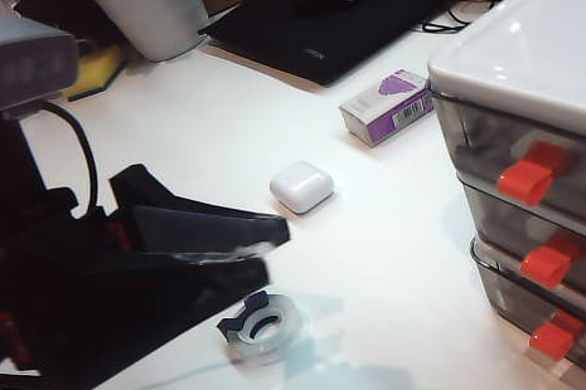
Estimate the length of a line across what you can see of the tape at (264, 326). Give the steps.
Physical size ≈ 5.1 cm
Opposite edges: (226, 339), (300, 314)
Size in pixels = √((300 - 226)² + (339 - 314)²) = 78 px
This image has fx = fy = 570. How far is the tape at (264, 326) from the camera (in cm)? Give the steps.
Distance = focal length × physical size / size in pixels = 570 × 5.1 / 78 = 37.3 cm
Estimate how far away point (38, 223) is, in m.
0.24
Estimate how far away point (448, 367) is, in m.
0.33
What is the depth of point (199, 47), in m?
0.89
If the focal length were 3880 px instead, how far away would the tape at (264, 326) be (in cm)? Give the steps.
Distance = focal length × physical size / size in pixels = 3880 × 5.1 / 78 = 253.7 cm
